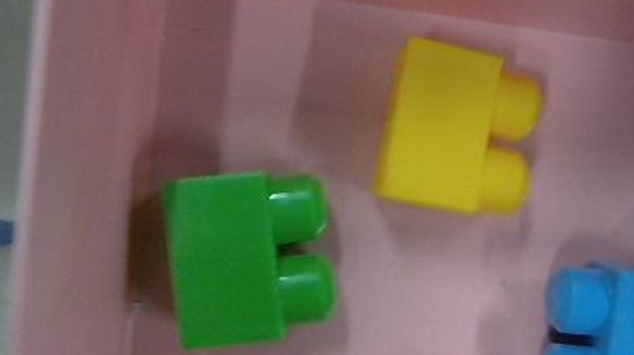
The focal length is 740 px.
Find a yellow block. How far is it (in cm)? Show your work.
Pixel: (456, 97)
Edges: (447, 207), (474, 51)
Apparent span = √((474 − 447)² + (207 − 51)²) = 158 px
Actual span ≈ 6.1 cm
Depth = focal length × actual span / apparent span = 740 × 6.1 / 158 = 28.6 cm
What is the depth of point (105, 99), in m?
0.247
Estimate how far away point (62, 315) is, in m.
0.228
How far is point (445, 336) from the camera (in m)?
0.314
